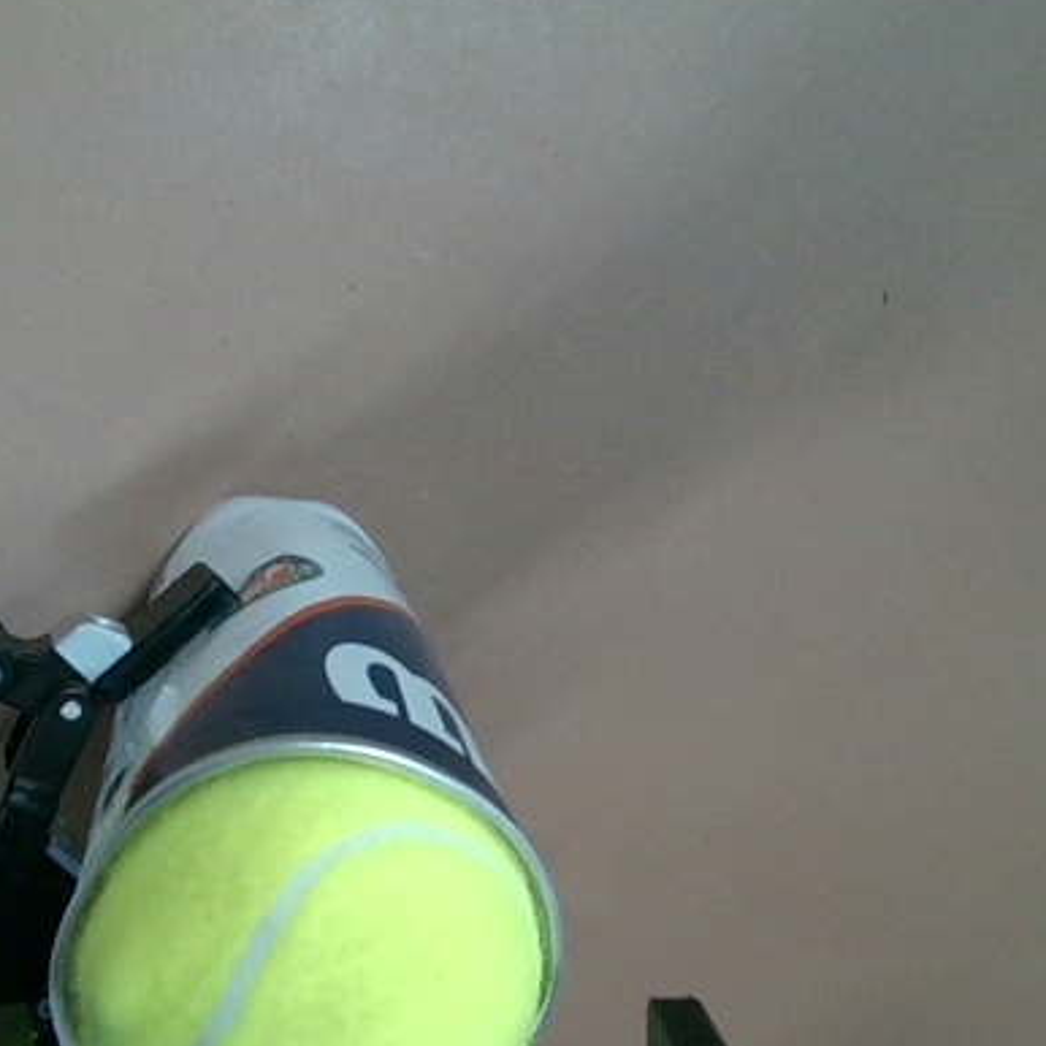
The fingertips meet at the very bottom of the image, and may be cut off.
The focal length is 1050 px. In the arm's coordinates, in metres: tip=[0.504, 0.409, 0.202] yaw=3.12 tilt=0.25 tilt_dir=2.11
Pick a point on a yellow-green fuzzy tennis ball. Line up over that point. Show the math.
Yellow-green fuzzy tennis ball: pixel (307, 993)
Spot straight below the gripper: (343, 1020)
Offset right in the picture ≈ -0.005 m
Offset up in the picture ≈ 0.021 m
Picture right, in the arm's axes = (cos(yaw), sin(yaw)) = (cos(3.12), sin(3.12)) = (-1.000, 0.022)
Picture up, in the arm's axes = (-sin(yaw), cos(yaw)) = (-0.022, -1.000)
Move = offset right × picture right + offset up × picture up = -0.005 × (-1.000, 0.022) + 0.021 × (-0.022, -1.000) = (0.005, -0.021) m
Goal = tip + move = (0.504, 0.409) + (0.005, -0.021) = (0.509, 0.388) m
Length of the move = √(0.005² + (-0.021)²) = 0.022 m
Lined up to begin with (within 0.02 m)? 0.022 ≥ 0.02, so no
